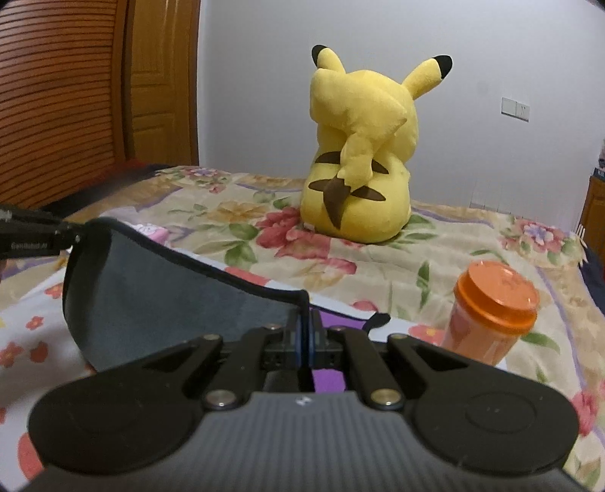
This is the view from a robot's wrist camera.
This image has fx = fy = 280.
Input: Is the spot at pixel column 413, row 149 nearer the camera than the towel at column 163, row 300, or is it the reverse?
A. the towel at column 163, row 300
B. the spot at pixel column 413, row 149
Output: A. the towel at column 163, row 300
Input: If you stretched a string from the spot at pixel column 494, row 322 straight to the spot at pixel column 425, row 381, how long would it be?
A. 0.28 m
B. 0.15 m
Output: B. 0.15 m
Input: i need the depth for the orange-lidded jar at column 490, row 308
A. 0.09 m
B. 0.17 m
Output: B. 0.17 m
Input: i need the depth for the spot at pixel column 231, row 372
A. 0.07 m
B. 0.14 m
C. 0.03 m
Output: A. 0.07 m
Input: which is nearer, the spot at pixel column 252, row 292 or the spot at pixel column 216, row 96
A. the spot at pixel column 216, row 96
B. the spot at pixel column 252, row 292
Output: B. the spot at pixel column 252, row 292
